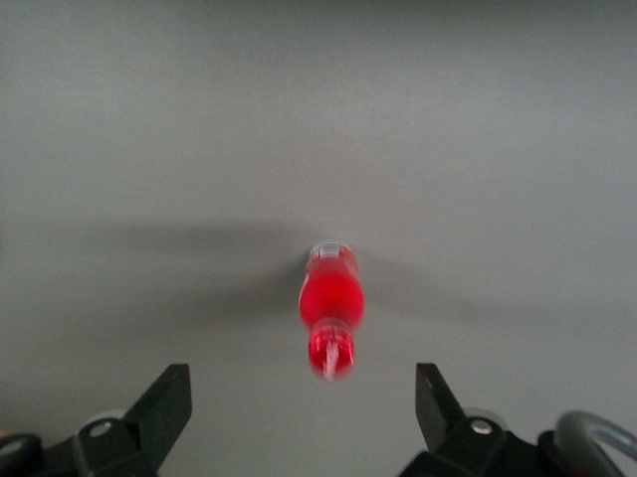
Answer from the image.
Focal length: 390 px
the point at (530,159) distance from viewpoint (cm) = 35
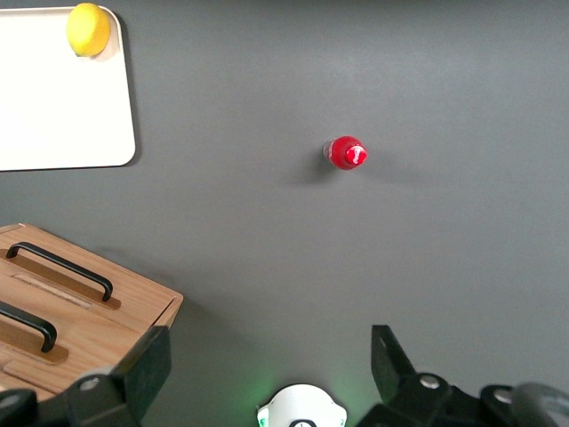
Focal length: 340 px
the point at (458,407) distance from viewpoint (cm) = 9
